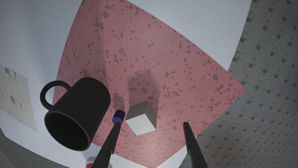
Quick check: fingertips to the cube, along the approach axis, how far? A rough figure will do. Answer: Depth-wise, along the approach, the cube lies in front of the fingers by 8 cm.
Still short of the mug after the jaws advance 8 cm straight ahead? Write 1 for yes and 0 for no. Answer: 0
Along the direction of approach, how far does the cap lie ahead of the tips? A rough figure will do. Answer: The fingertips would come level with the cap after a forward move of 10 cm.
